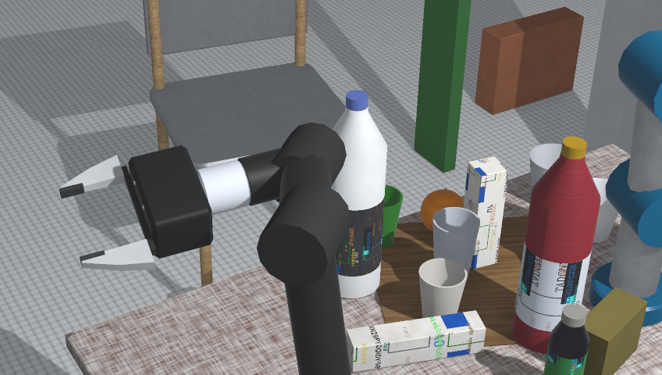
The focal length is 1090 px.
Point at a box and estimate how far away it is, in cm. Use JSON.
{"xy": [414, 341], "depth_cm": 144.8}
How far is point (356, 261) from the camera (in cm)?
154.6
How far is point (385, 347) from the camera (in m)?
1.441
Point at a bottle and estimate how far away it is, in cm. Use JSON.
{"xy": [568, 343], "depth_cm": 135.2}
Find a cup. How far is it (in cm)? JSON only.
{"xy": [455, 234], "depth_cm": 153.9}
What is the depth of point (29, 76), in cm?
376.4
